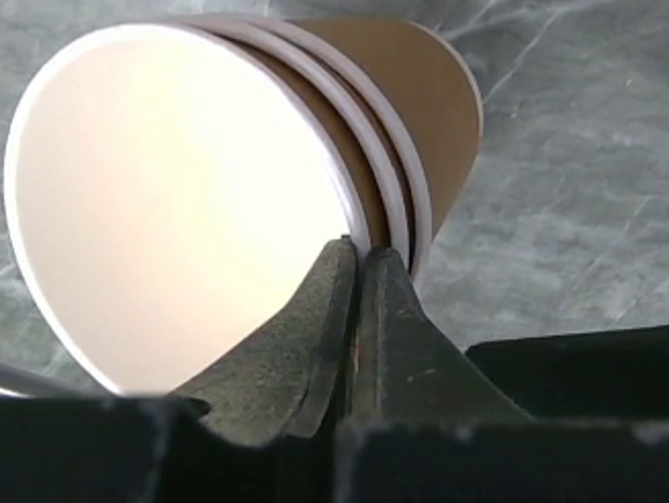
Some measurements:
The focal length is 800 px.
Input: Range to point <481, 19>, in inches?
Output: approximately 10.2 in
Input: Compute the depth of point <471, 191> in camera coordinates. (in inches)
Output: approximately 11.7 in
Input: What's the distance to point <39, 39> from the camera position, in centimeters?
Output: approximately 29.2 cm
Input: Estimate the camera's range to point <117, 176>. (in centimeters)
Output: approximately 18.7 cm
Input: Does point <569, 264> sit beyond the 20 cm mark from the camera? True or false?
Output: true
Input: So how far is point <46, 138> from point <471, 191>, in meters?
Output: approximately 0.168 m
